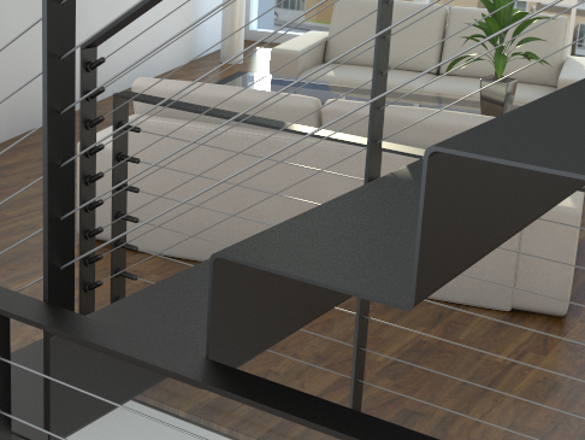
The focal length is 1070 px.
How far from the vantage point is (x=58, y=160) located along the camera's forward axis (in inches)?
51.2

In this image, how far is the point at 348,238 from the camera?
1252 millimetres

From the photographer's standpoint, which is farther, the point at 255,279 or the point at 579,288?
the point at 579,288

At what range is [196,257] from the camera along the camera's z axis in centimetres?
346

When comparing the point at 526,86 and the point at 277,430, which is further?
the point at 526,86

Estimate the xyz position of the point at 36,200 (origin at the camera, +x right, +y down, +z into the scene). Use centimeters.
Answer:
(-96, -7, 396)

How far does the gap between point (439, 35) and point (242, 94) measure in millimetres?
2662

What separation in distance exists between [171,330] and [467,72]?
14.8 feet

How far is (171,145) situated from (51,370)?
2040mm

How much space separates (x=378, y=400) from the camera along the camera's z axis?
8.68 feet

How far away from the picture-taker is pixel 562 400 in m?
2.71

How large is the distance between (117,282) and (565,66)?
11.2 ft

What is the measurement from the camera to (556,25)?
5.59 m

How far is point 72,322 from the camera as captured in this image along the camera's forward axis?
1276mm

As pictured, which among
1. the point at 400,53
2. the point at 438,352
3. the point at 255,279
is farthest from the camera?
the point at 400,53

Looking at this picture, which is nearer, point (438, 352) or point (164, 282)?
point (164, 282)

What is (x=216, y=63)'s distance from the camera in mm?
6865

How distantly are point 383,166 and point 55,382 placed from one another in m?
1.93

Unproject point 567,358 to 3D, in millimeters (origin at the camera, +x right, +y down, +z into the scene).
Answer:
(745, 373, 2943)

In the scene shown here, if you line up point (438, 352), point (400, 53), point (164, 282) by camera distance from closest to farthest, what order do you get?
point (164, 282), point (438, 352), point (400, 53)

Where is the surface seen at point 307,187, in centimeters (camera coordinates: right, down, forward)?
(5, -10, 328)

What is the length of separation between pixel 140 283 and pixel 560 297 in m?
1.25

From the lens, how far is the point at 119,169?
257 cm
